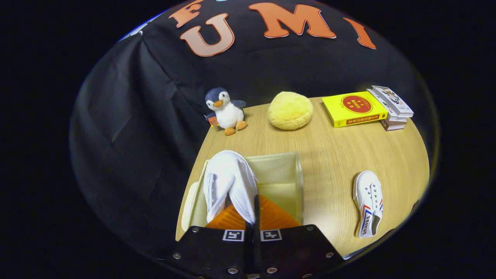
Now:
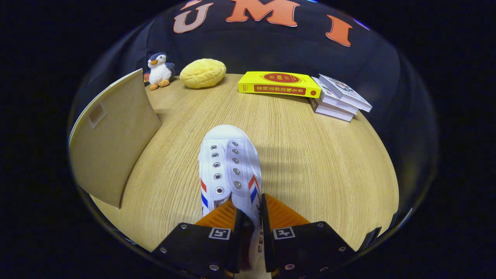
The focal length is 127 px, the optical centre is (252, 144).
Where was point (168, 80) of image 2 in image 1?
[243, 120]
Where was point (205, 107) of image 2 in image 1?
[324, 151]
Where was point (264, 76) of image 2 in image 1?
[344, 105]
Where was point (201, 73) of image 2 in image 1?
[299, 116]
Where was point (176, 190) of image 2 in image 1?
[344, 220]
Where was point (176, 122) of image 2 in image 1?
[311, 173]
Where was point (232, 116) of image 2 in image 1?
[349, 156]
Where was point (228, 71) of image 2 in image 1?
hidden
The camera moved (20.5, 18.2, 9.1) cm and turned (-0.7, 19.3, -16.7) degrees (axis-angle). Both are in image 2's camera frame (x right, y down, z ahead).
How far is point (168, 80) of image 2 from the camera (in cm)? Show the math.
In image 1: (243, 120)
Lens distortion: too large to triangulate
Depth by eye ≈ 41.6 cm
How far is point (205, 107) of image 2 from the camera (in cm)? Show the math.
In image 1: (324, 151)
Lens distortion: too large to triangulate
Depth by eye ≈ 31.3 cm
